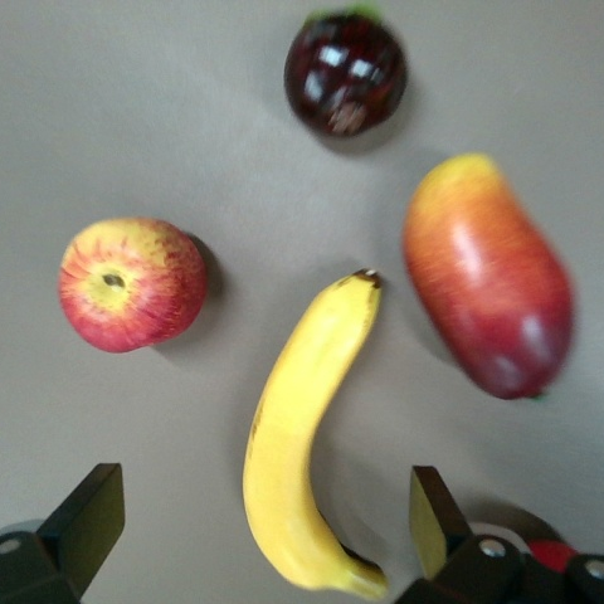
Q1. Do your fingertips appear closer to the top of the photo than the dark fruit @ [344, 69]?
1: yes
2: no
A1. 2

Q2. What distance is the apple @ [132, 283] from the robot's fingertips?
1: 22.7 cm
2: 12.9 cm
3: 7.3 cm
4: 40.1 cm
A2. 2

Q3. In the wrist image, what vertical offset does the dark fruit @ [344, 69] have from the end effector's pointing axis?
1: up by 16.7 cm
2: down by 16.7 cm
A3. 1

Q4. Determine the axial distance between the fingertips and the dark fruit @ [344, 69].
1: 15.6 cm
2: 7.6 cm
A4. 2

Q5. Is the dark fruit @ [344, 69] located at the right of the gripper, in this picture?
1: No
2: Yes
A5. 2

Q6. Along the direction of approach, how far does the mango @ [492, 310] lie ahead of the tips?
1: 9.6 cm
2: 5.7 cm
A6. 2

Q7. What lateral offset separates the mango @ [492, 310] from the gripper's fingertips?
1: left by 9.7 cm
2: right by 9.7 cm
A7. 2

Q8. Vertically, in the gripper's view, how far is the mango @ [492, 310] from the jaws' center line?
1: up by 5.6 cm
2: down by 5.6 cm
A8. 1

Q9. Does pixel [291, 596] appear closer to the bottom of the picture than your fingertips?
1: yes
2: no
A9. 1

